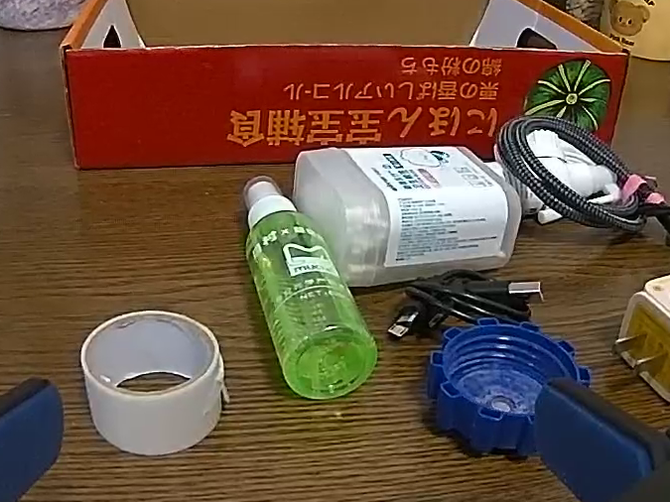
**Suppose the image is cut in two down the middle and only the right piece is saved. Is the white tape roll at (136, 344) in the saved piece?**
no

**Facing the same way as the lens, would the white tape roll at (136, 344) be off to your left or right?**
left

